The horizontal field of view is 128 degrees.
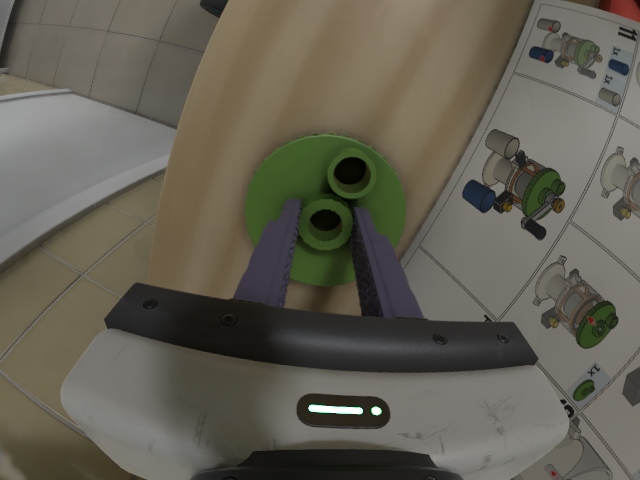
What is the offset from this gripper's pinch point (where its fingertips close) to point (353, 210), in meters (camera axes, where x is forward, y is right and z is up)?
(-0.008, 0.019, 0.005)

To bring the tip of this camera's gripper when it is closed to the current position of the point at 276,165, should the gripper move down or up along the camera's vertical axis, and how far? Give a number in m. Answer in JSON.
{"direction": "up", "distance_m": 0.036}

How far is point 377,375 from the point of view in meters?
0.060

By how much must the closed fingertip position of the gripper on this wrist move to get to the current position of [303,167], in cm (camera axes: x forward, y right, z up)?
(-1.5, -1.5, 3.4)

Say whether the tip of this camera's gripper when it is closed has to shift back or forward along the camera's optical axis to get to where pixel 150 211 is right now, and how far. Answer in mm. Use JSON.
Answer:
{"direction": "forward", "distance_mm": 233}

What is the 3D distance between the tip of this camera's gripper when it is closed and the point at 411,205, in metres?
0.070

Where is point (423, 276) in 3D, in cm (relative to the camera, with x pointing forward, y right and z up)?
(21.4, 8.1, -2.9)

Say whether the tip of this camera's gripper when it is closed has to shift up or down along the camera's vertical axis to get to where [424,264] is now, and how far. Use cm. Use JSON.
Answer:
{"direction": "down", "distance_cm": 3.5}

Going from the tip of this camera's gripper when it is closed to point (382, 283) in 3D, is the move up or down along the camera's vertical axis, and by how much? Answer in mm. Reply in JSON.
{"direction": "down", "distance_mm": 34}

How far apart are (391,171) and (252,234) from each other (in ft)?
0.371

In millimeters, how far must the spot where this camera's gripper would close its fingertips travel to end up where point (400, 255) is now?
77

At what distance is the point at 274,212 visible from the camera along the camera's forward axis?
20.7cm

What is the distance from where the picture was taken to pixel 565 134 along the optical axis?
12.9cm

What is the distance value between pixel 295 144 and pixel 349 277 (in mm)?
113

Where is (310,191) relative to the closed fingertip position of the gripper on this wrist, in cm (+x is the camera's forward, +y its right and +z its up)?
(-0.7, -1.1, 1.9)

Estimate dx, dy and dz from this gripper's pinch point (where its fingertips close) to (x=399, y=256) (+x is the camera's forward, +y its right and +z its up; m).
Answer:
(0.031, 0.064, -0.030)

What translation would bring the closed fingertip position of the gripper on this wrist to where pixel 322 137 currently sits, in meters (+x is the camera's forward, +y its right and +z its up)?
(-0.024, -0.002, 0.053)

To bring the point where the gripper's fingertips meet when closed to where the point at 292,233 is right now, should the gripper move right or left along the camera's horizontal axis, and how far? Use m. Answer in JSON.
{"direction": "left", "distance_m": 0.018}

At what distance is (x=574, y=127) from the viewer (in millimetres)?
123

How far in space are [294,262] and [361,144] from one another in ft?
0.340
